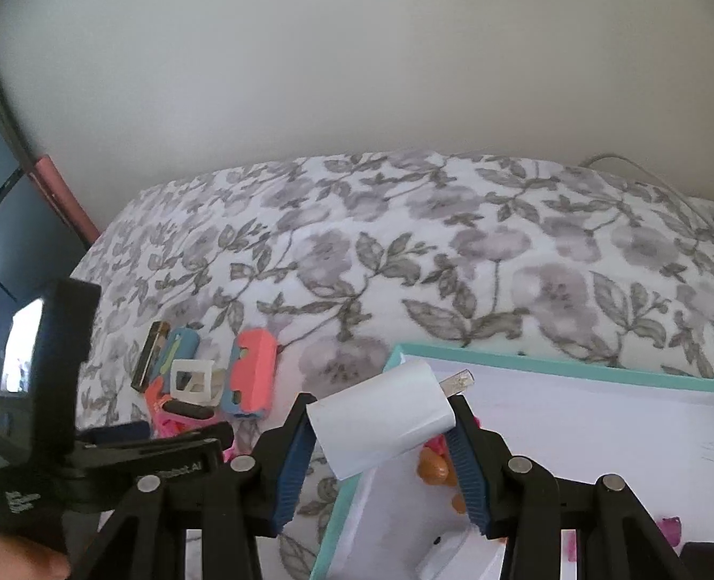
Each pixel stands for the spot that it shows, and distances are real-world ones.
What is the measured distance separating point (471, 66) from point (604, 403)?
37.3 cm

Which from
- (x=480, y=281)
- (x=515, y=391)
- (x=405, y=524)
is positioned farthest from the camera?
(x=480, y=281)

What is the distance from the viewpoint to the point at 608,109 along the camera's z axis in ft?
0.85

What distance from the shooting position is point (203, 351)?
28.3 cm

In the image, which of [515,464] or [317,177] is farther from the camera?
[317,177]

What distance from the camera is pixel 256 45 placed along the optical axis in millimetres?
376

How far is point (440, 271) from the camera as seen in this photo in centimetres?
26.2

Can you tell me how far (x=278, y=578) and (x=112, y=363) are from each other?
1.047 ft

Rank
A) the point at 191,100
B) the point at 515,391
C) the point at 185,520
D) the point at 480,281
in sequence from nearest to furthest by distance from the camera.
the point at 185,520
the point at 515,391
the point at 480,281
the point at 191,100

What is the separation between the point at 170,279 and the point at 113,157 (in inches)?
26.86

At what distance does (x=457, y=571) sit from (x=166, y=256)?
1.614 ft

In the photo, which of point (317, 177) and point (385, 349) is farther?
point (317, 177)

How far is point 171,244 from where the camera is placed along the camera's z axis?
445 mm

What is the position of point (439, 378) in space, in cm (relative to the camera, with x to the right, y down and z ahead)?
(5.3, 5.7, 20.2)

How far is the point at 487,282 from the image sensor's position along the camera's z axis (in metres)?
0.24

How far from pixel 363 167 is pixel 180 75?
1.388ft

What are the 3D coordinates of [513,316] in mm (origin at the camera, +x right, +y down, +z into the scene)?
(112, 18, 217)

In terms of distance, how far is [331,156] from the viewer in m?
0.45

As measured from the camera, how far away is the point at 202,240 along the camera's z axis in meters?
0.41

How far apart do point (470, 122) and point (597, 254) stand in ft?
0.77

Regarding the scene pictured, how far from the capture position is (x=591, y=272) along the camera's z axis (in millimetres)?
219

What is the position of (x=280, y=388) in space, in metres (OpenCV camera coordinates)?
(-0.058, 0.073, 0.236)

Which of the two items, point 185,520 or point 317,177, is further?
point 317,177
